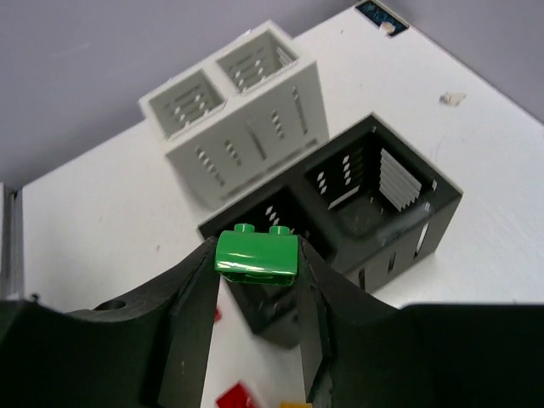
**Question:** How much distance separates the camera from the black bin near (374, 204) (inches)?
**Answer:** It's roughly 15 inches from the lens.

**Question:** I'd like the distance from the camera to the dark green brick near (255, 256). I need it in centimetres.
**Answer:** 13 centimetres from the camera.

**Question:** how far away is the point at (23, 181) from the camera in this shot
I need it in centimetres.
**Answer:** Somewhere near 61 centimetres.

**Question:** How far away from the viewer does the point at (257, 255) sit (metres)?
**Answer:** Estimated at 0.13 metres.

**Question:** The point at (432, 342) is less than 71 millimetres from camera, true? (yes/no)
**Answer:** Yes

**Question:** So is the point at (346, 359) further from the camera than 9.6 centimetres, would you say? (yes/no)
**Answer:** No

